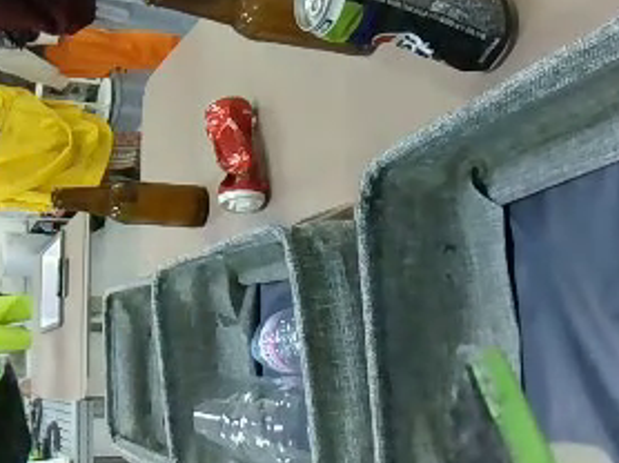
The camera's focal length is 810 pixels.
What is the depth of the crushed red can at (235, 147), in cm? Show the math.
True size ≈ 12.1 cm
Edges: (227, 99), (247, 209)
Apparent size = √((247 - 227)² + (209 - 99)²) = 112 px
Depth = focal length · true size / apparent size = 810 · 12.1 / 112 = 87.5 cm
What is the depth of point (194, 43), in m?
1.092
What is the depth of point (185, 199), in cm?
99.1
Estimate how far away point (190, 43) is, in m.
1.121
